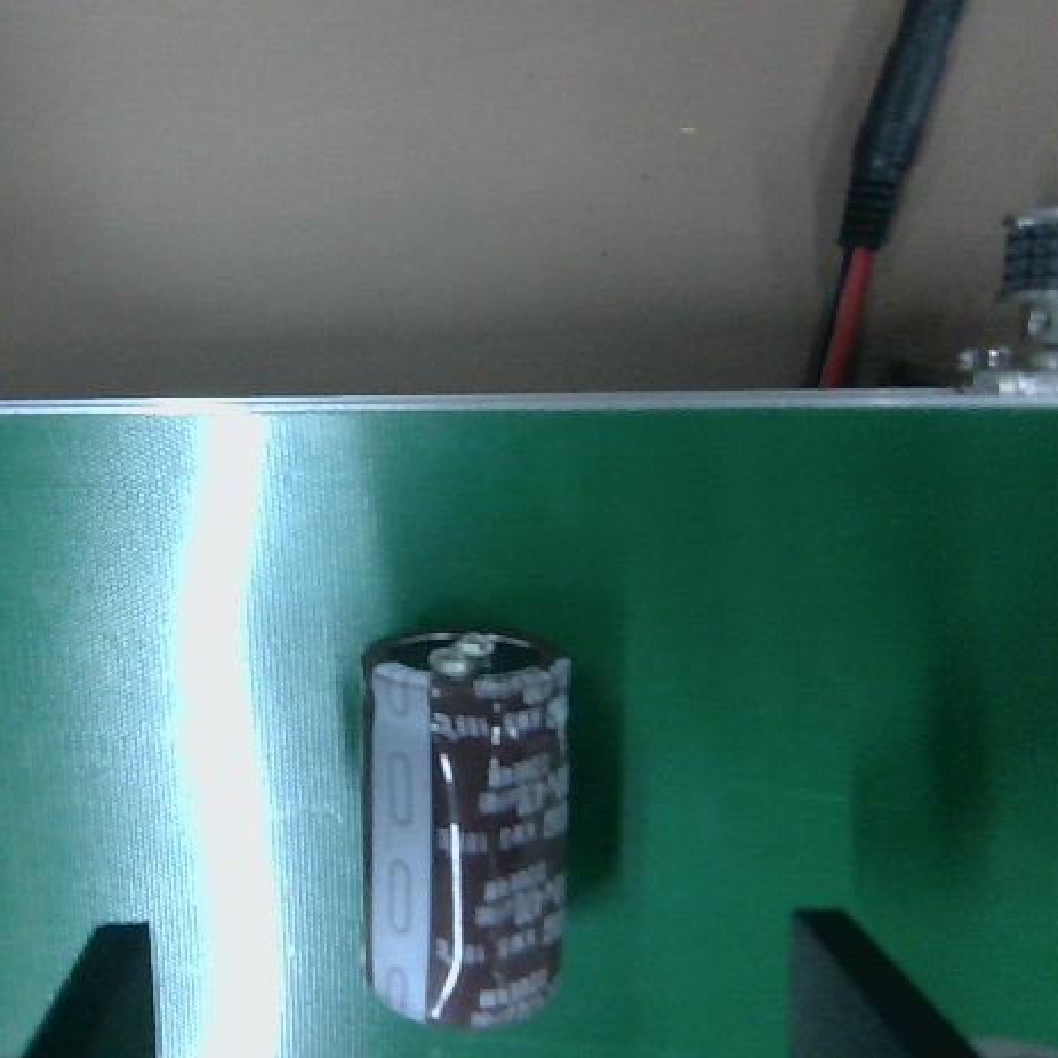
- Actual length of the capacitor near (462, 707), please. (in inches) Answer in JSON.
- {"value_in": 2.3}
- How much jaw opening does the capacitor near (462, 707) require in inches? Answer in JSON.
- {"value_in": 1.2}
